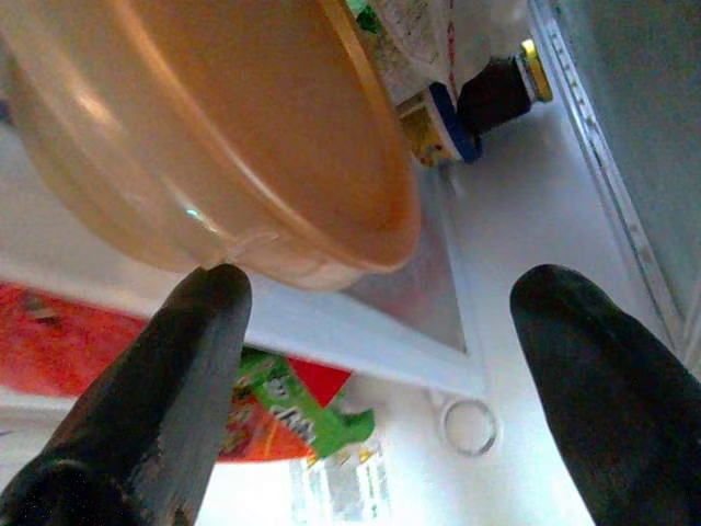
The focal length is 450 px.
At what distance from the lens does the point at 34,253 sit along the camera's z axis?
0.286 feet

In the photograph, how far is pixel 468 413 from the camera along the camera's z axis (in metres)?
0.389

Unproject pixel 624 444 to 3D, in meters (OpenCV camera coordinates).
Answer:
(0.041, 0.028, 0.067)

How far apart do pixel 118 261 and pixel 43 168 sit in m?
0.024

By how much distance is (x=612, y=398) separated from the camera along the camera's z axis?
0.228ft

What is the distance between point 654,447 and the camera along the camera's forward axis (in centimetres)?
6.1

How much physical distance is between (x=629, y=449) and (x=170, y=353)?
70 millimetres

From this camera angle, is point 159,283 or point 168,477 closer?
point 168,477

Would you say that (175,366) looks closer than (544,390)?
Yes

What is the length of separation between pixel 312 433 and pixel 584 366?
311mm

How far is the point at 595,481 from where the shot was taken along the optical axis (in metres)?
0.074

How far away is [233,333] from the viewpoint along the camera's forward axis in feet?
0.281

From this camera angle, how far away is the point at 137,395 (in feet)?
0.199

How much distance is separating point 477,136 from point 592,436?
1.226ft

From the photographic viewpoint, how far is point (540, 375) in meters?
0.092

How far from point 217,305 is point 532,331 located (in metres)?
0.064

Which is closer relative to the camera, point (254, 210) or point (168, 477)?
point (168, 477)

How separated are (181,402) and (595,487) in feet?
0.222

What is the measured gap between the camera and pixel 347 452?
1.432ft

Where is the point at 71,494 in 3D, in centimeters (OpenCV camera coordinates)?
(-3.4, 2.8, 5.3)

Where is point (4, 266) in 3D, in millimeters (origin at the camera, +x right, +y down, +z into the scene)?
(-65, 1, 82)
